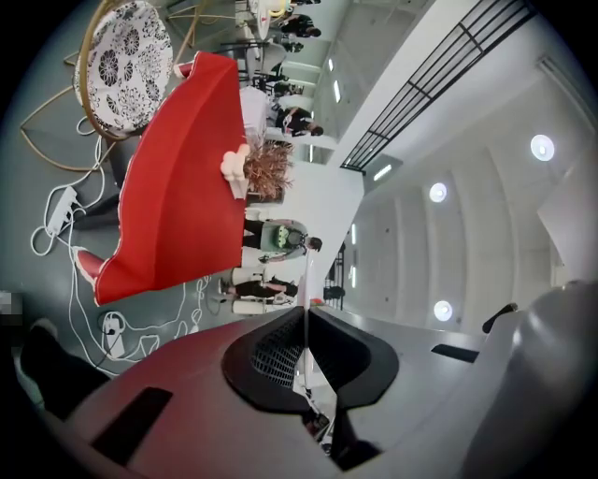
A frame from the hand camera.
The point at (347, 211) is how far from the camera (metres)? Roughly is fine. 4.06 metres
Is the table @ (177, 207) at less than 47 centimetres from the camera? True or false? True
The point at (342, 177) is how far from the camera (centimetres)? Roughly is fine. 418 centimetres
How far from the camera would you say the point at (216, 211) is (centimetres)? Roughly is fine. 44 centimetres
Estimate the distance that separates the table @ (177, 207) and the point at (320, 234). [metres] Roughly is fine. 3.60 metres
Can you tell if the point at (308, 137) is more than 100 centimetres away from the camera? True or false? True
